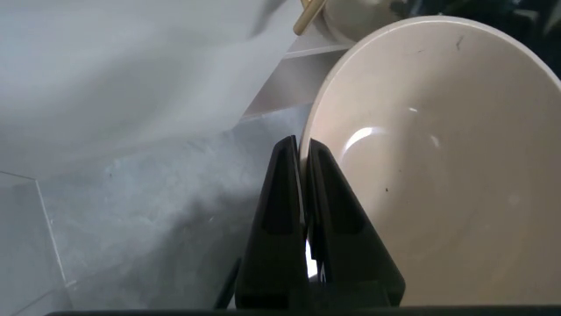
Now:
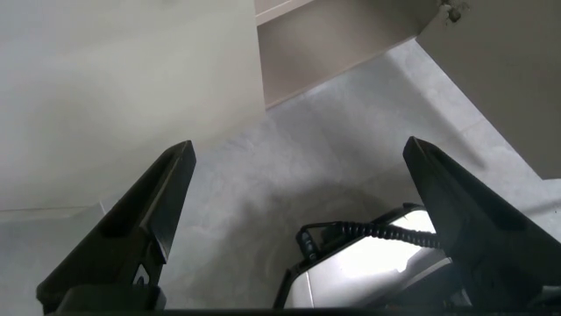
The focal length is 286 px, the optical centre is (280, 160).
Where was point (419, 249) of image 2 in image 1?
hidden
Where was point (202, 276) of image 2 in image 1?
[140, 266]
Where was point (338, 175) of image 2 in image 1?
hidden
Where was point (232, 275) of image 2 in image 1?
[171, 267]
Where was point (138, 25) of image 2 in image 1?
[227, 51]
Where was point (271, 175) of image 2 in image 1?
[222, 179]
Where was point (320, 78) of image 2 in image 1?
[284, 106]
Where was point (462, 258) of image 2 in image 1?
on the gripper
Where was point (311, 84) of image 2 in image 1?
[276, 109]
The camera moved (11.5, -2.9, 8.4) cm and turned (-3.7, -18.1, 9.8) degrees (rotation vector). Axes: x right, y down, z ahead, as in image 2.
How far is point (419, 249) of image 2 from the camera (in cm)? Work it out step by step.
In image 1: hidden, so can't triangulate
Depth by eye ≈ 43.5 cm
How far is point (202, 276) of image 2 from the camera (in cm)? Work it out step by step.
In image 1: (140, 266)
Lens distortion: small
Without the rotation = (140, 266) rotated by (3.7, 18.1, -9.8) degrees = (257, 250)
Shift in x = 257 - 202 = 55 px
Pixels from centre = 257 - 280 = -23 px
Depth = (focal length * move right - pixels from centre * move ahead) / shift = (286 * 11.5 - (-23) * 8.4) / 55 = (3289 - (-193.2)) / 55 = 3482.2 / 55 = 63.3 cm
